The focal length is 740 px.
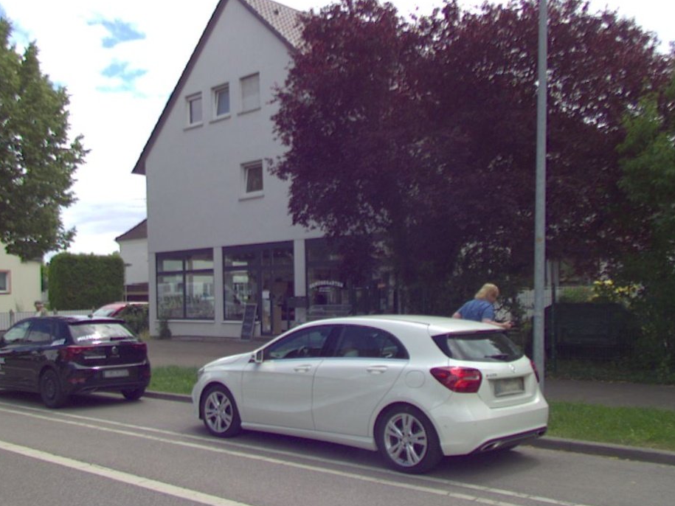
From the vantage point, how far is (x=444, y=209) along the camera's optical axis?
42.3ft

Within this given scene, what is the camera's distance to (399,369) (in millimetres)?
6871

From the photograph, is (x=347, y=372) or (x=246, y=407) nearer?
(x=347, y=372)

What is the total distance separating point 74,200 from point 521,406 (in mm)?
19095

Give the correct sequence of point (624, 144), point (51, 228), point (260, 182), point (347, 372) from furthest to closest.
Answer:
point (260, 182), point (51, 228), point (624, 144), point (347, 372)

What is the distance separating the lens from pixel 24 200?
906 inches

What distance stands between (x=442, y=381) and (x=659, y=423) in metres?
3.54

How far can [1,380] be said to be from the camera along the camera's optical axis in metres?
11.9

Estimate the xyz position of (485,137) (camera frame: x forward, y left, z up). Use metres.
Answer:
(13.93, -2.60, 2.01)

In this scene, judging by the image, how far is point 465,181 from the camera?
12514 mm

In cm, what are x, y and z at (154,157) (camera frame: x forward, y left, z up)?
(2699, 683, 347)

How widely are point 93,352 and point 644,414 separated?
25.1 ft

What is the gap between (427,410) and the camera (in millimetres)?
6645

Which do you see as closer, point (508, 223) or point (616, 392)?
point (616, 392)

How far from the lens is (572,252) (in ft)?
42.9

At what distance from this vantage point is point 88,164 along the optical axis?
23332mm

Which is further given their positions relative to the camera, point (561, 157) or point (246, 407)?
point (561, 157)

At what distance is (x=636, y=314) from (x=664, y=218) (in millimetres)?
2011

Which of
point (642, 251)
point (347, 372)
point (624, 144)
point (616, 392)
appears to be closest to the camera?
point (347, 372)

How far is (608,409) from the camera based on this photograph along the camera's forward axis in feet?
30.9

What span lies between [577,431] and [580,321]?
6825 millimetres

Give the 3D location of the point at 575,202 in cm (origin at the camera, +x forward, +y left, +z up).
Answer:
(1290, -388, 79)

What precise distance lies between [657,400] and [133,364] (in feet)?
25.1
